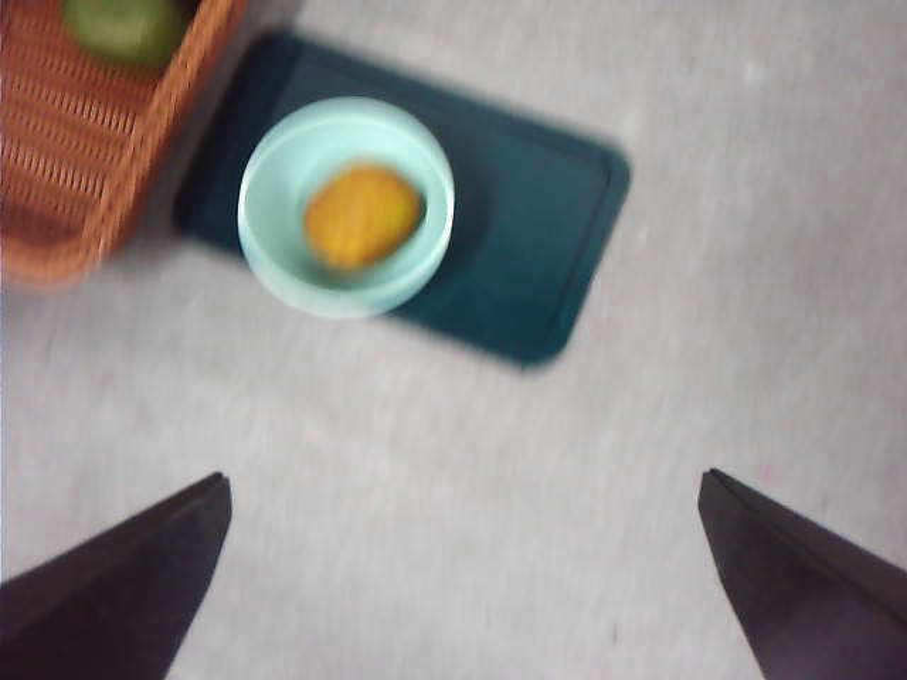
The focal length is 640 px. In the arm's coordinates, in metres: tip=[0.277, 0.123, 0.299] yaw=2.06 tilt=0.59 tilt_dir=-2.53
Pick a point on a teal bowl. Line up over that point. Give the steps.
Teal bowl: at (329, 135)
Where the gripper would land: (495, 481)
Offset right in the image ≈ -0.098 m
Offset up in the image ≈ 0.197 m
Image right, in the arm's axes = (cos(yaw), sin(yaw)) = (cos(2.06), sin(2.06)) = (-0.470, 0.883)
Image up, in the arm's axes = (-sin(yaw), cos(yaw)) = (-0.883, -0.470)
Move = offset right × image right + offset up × image up = -0.098 × (-0.470, 0.883) + 0.197 × (-0.883, -0.470) = (-0.128, -0.179) m
New position = tip + move = (0.277, 0.123) + (-0.128, -0.179) = (0.149, -0.056) m
Length of the move = √((-0.128)² + (-0.179)²) = 0.220 m
Lined up before moving (within 0.02 m)? 0.220 ≥ 0.02, so no
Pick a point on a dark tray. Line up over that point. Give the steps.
Dark tray: at (540, 190)
Where the gripper would land: (495, 481)
Offset right in the image ≈ 0.028 m
Offset up in the image ≈ 0.184 m
Image right, in the arm's axes = (cos(yaw), sin(yaw)) = (cos(2.06), sin(2.06)) = (-0.470, 0.883)
Image up, in the arm's axes = (-sin(yaw), cos(yaw)) = (-0.883, -0.470)
Move = offset right × image right + offset up × image up = 0.028 × (-0.470, 0.883) + 0.184 × (-0.883, -0.470) = (-0.176, -0.062) m
New position = tip + move = (0.277, 0.123) + (-0.176, -0.062) = (0.101, 0.061) m
Length of the move = √((-0.176)² + (-0.062)²) = 0.187 m
Lined up before moving (within 0.02 m)? 0.187 ≥ 0.02, so no
